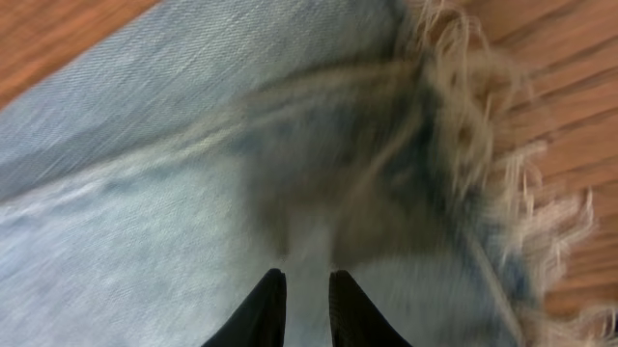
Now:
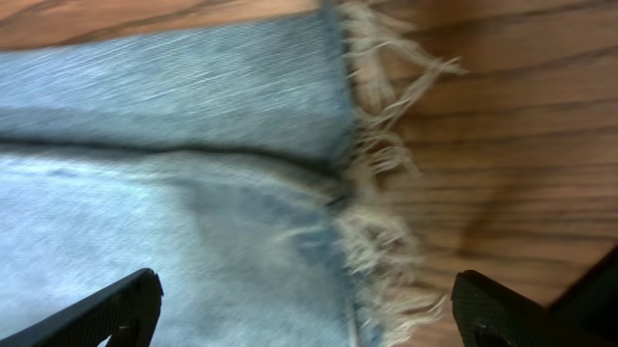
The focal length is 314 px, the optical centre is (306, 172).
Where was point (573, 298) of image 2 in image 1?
out of view
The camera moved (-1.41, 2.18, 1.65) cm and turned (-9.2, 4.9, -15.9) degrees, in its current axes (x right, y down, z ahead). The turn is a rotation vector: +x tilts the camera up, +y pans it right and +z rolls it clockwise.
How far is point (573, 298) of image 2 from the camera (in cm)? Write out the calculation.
Same point in image 1: out of view, so can't triangulate
Estimated depth ≈ 10.1 cm
